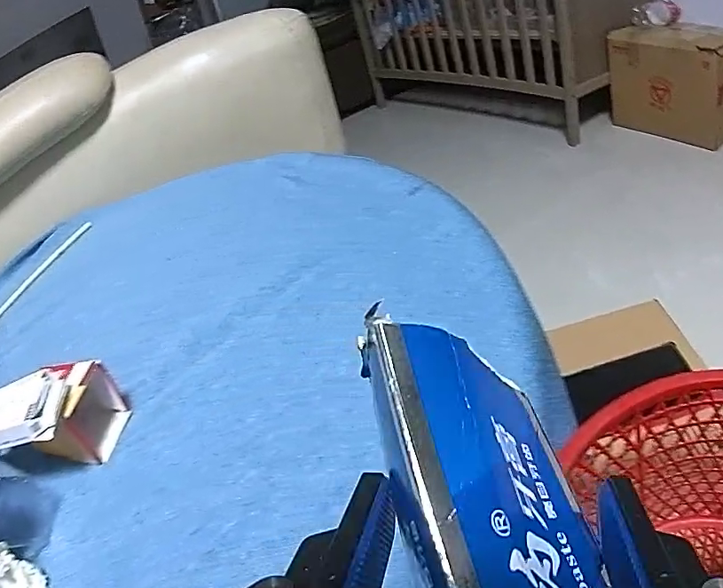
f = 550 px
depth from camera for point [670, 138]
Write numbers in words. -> One thousand six hundred ninety-one millimetres.
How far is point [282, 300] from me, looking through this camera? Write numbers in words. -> Four hundred four millimetres.
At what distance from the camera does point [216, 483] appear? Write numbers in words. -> Two hundred eighty-four millimetres.
